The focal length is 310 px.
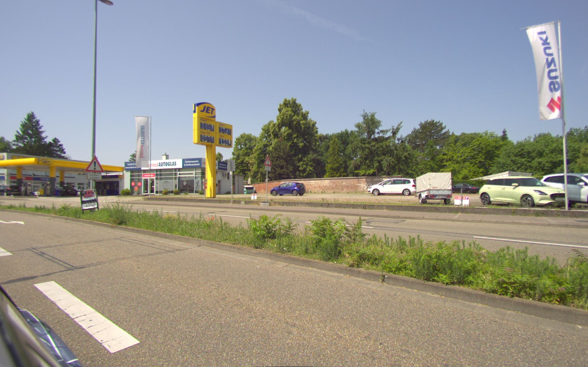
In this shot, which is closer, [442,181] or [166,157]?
[442,181]

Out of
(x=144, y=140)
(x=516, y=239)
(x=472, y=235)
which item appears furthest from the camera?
(x=144, y=140)

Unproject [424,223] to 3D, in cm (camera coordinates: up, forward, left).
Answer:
(-152, 1175, -520)

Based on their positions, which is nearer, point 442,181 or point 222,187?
point 442,181

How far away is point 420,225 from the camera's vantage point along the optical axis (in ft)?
36.4

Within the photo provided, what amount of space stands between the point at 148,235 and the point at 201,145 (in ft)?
57.9

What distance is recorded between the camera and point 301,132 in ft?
203

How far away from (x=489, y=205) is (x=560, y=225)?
399 cm

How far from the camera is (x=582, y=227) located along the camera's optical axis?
33.3 feet

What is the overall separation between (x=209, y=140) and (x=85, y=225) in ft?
48.0

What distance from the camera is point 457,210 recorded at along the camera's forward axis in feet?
46.8

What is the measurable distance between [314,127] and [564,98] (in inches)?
1950

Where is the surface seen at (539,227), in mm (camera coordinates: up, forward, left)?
(-1470, 10253, -8378)

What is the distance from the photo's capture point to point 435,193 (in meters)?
16.0

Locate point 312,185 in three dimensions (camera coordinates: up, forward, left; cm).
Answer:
(-48, 4553, -345)

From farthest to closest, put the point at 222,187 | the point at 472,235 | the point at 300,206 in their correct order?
the point at 222,187 → the point at 300,206 → the point at 472,235

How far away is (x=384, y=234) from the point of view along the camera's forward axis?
9009 mm

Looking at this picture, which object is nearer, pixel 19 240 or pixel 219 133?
pixel 19 240

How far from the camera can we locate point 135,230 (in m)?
10.0

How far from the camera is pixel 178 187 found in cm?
4029

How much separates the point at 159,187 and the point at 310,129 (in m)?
32.5

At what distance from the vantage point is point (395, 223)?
38.1ft

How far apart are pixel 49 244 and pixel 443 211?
50.0ft
